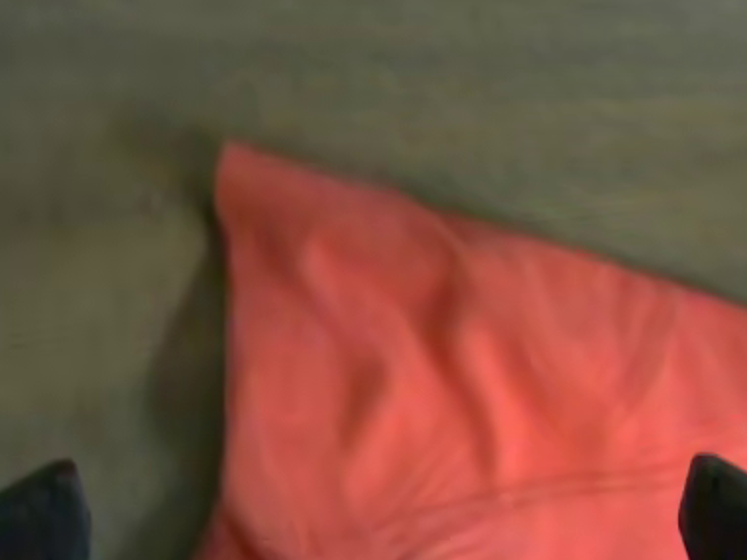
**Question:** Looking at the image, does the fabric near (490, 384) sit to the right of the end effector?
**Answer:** yes

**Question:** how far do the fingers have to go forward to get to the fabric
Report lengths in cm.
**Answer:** 7.7 centimeters

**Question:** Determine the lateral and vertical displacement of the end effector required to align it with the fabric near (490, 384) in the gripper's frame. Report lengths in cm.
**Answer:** right: 2.9 centimeters, down: 3.7 centimeters

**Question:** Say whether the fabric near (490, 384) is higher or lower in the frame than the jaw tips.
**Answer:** higher

